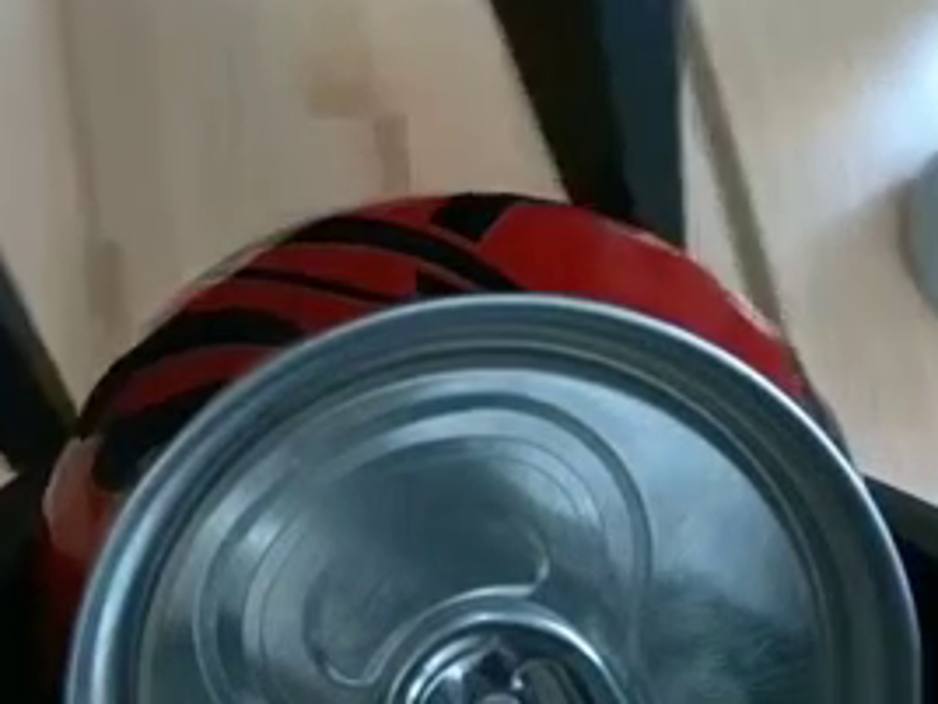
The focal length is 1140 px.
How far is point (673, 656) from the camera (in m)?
0.075
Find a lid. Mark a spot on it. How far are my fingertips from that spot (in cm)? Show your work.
Where the fingertips would meet: at (465, 519), depth ≈ 10.9 cm
Lid: at (495, 681), depth ≈ 7.3 cm
Forward = object depth − fingertip depth = 7.3 − 10.9 = -3.6 cm
Right of the fingertips ≈ -0.1 cm
Down from the fingertips ≈ 0.4 cm
Total distance = √(forward² + right² + down²) = √((-3.6)² + (-0.1)² + 0.4²) = 3.6 cm
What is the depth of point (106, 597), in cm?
7.1
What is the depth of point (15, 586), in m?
0.082
